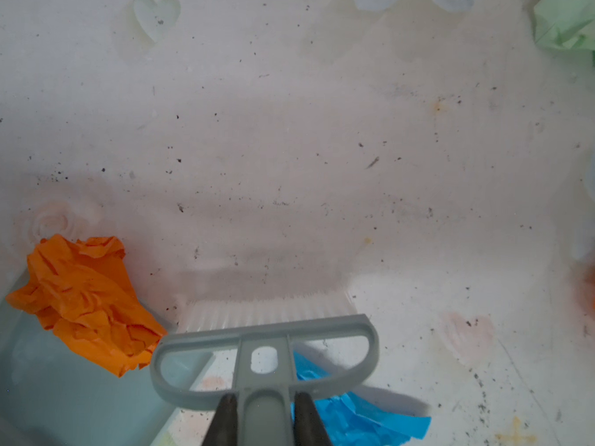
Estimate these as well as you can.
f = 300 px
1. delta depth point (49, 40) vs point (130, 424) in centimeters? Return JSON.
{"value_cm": 2.8}
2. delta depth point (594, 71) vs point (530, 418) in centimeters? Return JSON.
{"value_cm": 4.1}
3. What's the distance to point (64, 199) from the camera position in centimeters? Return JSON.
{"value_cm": 18.5}
